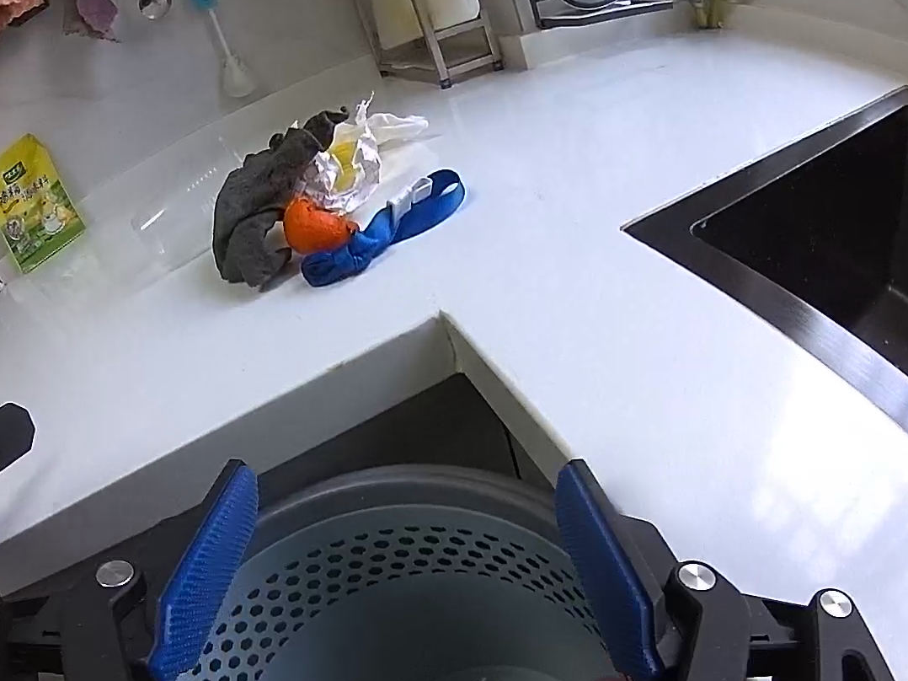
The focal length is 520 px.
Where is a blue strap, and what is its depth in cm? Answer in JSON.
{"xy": [326, 266], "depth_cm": 26.4}
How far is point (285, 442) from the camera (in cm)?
22.8
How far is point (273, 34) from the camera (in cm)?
60.6
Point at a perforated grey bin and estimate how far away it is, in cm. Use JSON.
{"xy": [401, 608], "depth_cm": 30.7}
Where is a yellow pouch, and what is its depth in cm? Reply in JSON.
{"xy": [31, 209], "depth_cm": 57.6}
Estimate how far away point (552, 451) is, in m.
0.163
